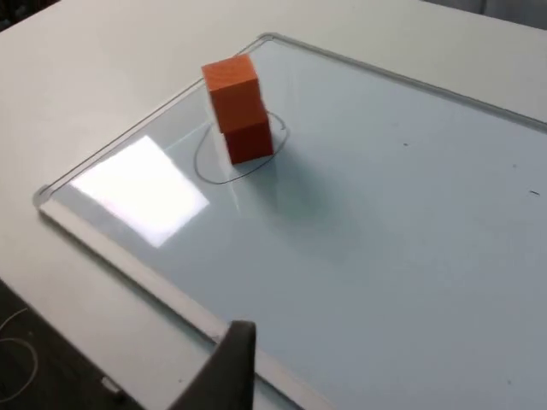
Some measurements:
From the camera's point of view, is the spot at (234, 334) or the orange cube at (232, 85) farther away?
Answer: orange cube at (232, 85)
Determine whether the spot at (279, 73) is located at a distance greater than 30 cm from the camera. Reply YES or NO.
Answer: YES
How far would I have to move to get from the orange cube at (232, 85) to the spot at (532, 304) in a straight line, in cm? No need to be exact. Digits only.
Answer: 32
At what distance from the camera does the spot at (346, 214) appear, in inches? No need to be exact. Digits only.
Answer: 20
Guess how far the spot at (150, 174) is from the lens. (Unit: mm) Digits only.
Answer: 579
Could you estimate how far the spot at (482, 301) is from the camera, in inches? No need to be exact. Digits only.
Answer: 17
